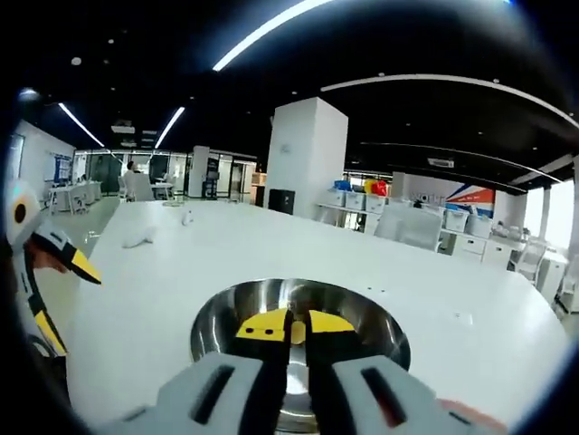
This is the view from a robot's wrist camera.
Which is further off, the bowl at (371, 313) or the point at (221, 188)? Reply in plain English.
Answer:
Out of the bowl at (371, 313) and the point at (221, 188), the one further from the camera is the point at (221, 188).
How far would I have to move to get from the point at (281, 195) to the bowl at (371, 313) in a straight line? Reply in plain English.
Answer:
From the point at (281, 195) to the bowl at (371, 313) it is 2.77 m.
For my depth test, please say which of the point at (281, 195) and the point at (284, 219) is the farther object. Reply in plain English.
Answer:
Checking the point at (281, 195) against the point at (284, 219), the farther from the camera turns out to be the point at (281, 195).
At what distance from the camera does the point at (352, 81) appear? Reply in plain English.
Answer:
The distance from the camera to the point at (352, 81) comes out to 2.30 m.
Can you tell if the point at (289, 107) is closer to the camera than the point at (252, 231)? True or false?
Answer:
false
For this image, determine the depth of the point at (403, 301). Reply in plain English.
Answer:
The point at (403, 301) lies at roughly 0.35 m from the camera.
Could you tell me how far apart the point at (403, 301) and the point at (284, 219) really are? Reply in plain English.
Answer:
The actual distance between the point at (403, 301) and the point at (284, 219) is close to 0.91 m.
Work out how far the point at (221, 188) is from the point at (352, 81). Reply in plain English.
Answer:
The direct distance between the point at (221, 188) and the point at (352, 81) works out to 5.36 m.
